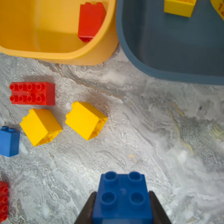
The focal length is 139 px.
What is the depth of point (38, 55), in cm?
14.4
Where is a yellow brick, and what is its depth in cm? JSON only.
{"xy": [179, 7], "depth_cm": 15.1}
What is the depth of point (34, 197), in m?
0.239
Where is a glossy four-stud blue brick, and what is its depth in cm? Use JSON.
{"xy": [123, 203], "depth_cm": 7.4}
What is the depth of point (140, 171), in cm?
19.4
